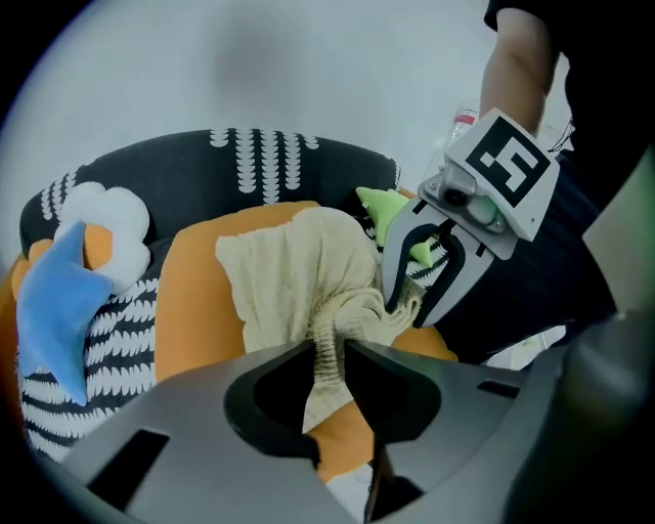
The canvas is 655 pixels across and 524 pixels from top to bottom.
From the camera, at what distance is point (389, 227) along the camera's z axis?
14.2 cm

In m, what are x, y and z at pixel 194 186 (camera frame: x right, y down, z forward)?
(-0.337, -0.197, 0.297)

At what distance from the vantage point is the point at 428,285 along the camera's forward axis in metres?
0.43

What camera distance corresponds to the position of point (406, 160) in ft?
2.29

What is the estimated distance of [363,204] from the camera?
54.6 centimetres

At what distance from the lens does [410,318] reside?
0.14 metres

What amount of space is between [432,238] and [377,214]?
0.31 m

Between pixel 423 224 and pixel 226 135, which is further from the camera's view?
pixel 226 135

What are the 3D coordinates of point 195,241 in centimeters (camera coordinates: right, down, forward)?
(-25.4, -4.5, 24.5)

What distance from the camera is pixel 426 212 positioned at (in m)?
0.12

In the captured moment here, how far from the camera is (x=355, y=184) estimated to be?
55.6 centimetres

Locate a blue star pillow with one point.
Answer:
[57,306]

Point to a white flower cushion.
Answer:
[103, 221]

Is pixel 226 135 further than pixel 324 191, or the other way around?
pixel 324 191

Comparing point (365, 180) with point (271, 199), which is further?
point (365, 180)

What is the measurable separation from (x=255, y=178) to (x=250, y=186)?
2.7 cm

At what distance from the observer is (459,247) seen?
0.373 ft

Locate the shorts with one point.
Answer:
(296,273)

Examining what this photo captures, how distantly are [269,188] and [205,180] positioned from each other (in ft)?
0.58

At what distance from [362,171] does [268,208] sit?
409 millimetres
